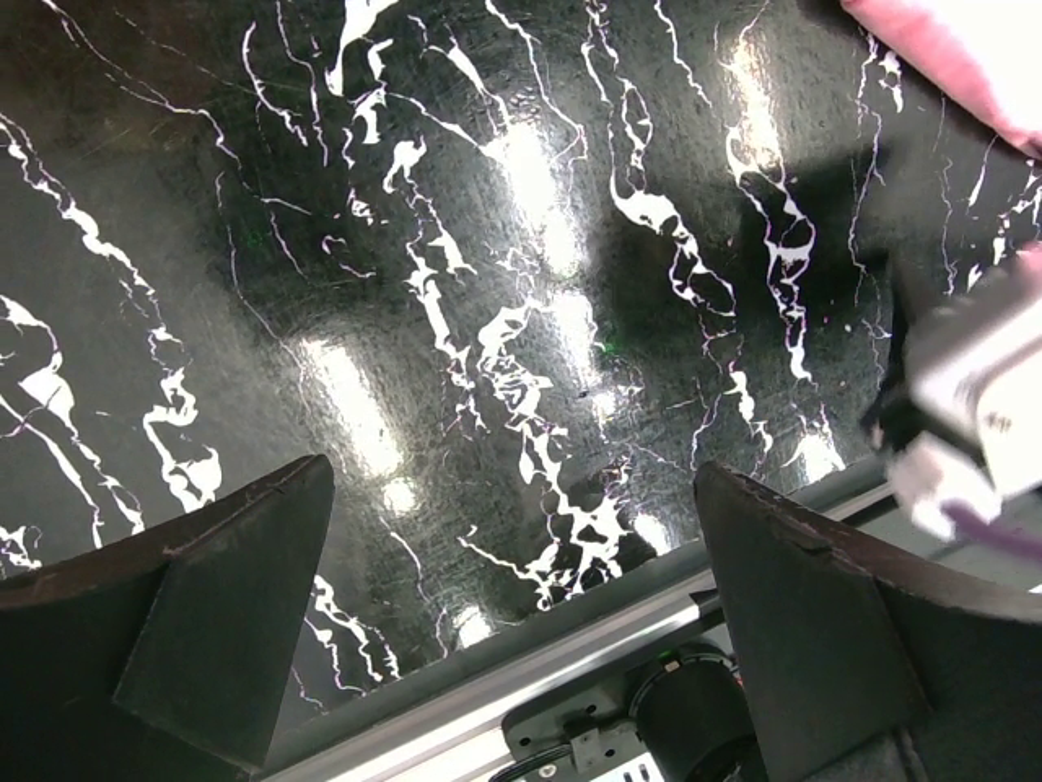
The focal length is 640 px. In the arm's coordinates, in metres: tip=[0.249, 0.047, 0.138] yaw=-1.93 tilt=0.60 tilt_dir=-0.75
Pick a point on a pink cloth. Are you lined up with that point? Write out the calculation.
Pink cloth: pixel (974, 48)
Spot straight below the gripper: (440, 350)
Offset right in the picture ≈ 0.220 m
Offset up in the picture ≈ 0.124 m
Picture right, in the arm's axes = (cos(yaw), sin(yaw)) = (cos(-1.93), sin(-1.93)) = (-0.352, -0.936)
Picture up, in the arm's axes = (-sin(yaw), cos(yaw)) = (0.936, -0.352)
Move = offset right × picture right + offset up × picture up = 0.220 × (-0.352, -0.936) + 0.124 × (0.936, -0.352) = (0.039, -0.250) m
Goal = tip + move = (0.249, 0.047) + (0.039, -0.250) = (0.288, -0.203) m
Distance to move = √(0.039² + (-0.250)²) = 0.253 m
Lined up (within 0.02 m)? 0.253 ≥ 0.02, so no
